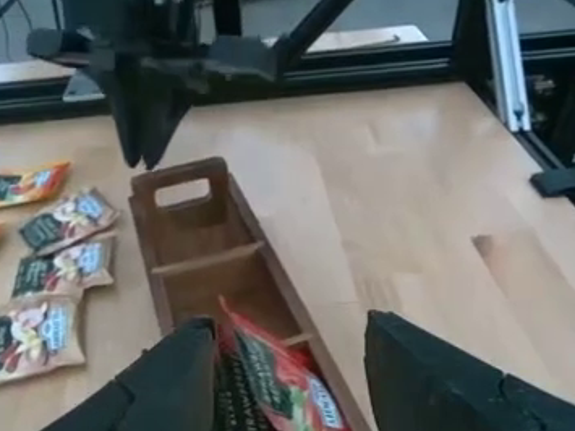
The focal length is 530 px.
the red sachets near <272, 401> depth value (centimetres) = 20.5
camera range to the spot at <235, 62> (centimetres) = 34.0
real distance the spot at <237, 289> to the red sachets near <272, 401> (centimetres) = 13.9
distance camera to the spot at <572, 426> (centimetres) = 6.2
the spot at <133, 23> range from camera (centimetres) = 31.1
the spot at <237, 289> camera range (centimetres) = 33.8
